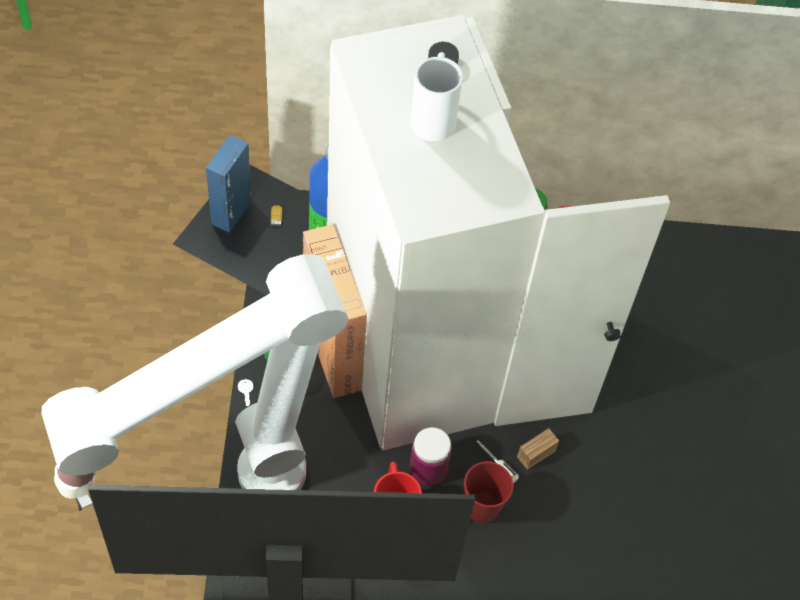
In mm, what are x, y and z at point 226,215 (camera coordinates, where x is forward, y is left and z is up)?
(2856, 334, 163)

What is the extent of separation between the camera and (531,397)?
264.1cm

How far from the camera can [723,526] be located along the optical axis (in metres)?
2.647

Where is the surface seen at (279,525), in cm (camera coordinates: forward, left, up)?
(222.5, 18.1, -33.9)

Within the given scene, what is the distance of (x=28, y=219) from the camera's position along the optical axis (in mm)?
4000

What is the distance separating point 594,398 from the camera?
8.833 ft

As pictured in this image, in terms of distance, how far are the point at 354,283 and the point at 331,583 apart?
51.6 cm

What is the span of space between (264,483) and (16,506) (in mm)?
1209

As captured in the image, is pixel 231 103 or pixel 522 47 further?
pixel 231 103

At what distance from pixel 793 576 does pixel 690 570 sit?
0.598 ft

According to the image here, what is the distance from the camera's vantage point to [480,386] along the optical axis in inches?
101.36

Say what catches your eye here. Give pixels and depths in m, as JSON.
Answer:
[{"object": "mug", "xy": [436, 98], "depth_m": 2.099}, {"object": "block", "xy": [538, 448], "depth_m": 2.657}]

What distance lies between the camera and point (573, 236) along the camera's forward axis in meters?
2.185

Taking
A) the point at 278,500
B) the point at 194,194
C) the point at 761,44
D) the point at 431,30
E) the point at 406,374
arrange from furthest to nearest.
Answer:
the point at 194,194 → the point at 761,44 → the point at 406,374 → the point at 431,30 → the point at 278,500

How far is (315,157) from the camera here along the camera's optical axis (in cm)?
326.2

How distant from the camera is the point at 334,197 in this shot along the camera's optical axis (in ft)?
8.388

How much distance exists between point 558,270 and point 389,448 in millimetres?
588

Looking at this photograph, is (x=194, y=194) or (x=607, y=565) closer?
(x=607, y=565)
